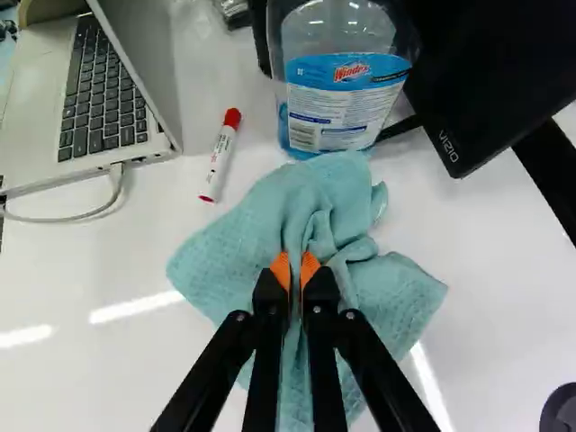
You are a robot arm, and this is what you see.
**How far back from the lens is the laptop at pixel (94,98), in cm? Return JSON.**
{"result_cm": 25.6}

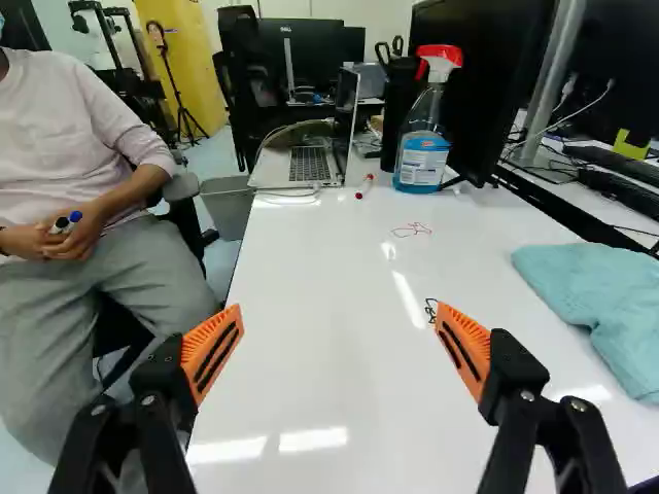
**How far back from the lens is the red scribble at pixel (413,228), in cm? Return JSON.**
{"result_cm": 45.3}

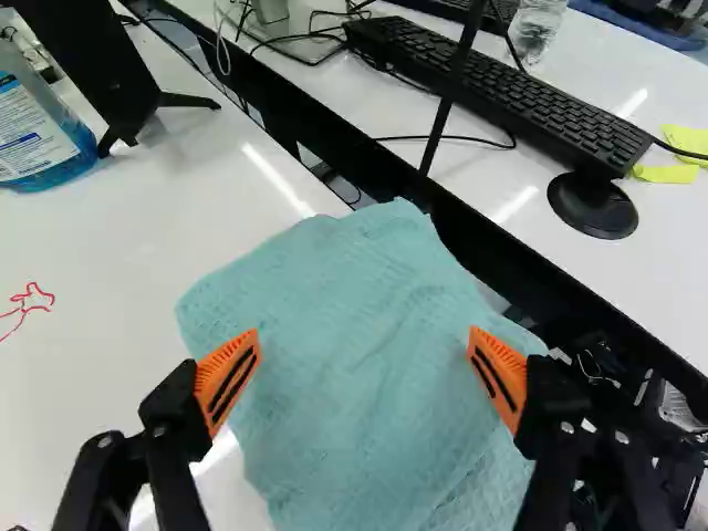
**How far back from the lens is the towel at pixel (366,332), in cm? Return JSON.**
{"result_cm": 18.8}

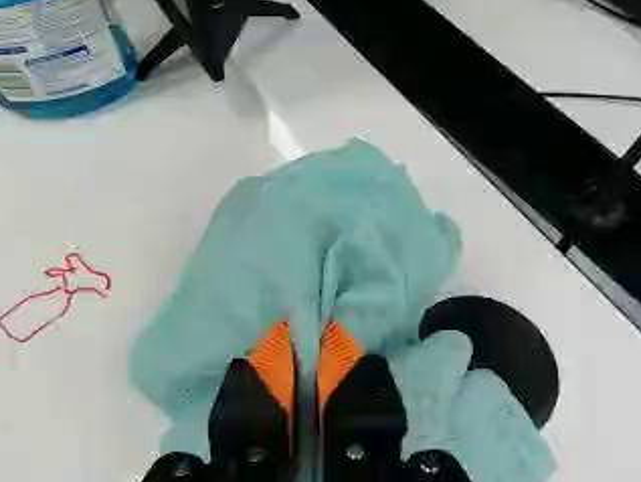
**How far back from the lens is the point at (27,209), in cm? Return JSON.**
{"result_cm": 34.3}

